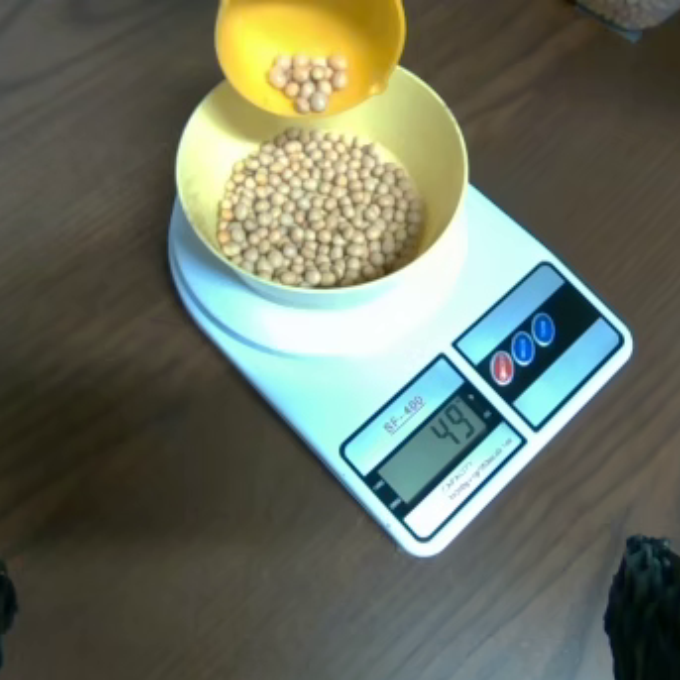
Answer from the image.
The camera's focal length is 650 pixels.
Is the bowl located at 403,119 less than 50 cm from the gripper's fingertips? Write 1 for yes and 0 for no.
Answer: 1
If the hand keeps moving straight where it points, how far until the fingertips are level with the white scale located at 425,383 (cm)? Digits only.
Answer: 18.7
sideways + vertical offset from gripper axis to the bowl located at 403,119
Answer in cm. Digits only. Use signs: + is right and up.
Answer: [4.1, 4.1]
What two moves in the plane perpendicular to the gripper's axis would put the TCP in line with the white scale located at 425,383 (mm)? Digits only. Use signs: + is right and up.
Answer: [51, -67]
